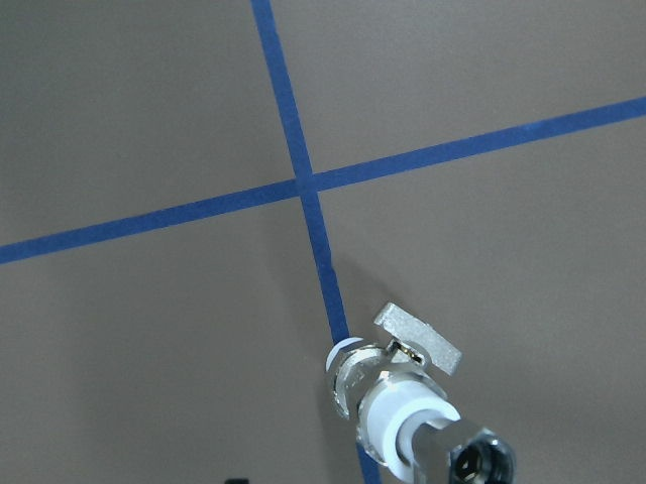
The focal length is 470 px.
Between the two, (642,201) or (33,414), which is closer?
(642,201)

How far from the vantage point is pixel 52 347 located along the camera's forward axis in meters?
0.273

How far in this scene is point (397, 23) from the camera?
0.250 meters

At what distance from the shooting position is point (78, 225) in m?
0.266

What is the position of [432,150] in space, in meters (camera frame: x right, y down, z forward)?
(0.060, -0.049, 0.255)

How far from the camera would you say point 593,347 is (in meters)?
0.263

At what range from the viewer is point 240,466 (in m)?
0.277

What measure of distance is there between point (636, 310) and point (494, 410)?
0.098 meters

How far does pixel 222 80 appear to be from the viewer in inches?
10.05

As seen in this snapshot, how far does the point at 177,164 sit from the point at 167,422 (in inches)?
5.98

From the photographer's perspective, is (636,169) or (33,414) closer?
(636,169)

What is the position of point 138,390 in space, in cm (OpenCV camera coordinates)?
(-10.9, 8.9, 27.4)

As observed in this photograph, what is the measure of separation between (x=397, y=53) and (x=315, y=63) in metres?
0.044

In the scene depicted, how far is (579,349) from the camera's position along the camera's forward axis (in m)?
0.263

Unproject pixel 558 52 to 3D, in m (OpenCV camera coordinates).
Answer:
(0.126, -0.100, 0.248)

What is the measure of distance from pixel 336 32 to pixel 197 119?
89 millimetres

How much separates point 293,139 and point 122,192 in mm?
101

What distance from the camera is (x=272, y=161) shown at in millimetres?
259

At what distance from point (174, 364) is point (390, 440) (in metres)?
0.152

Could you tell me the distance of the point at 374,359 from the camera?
0.220 meters
